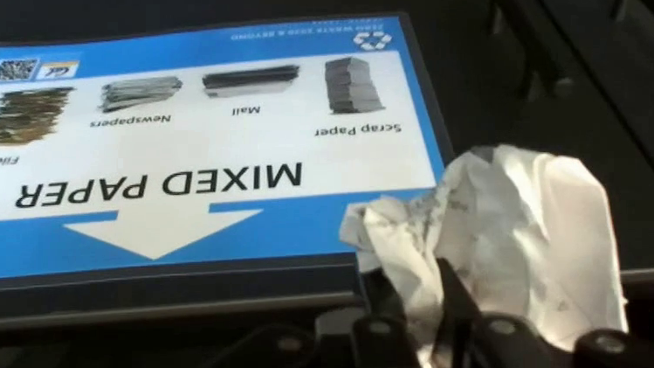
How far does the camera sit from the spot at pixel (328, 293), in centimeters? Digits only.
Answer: 27
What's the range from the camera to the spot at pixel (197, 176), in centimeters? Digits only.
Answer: 32
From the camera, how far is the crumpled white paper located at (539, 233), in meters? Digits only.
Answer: 0.15
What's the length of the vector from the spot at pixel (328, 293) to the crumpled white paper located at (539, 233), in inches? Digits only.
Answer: 5
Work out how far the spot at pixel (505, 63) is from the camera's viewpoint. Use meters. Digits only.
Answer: 0.39
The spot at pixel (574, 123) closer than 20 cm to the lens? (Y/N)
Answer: N
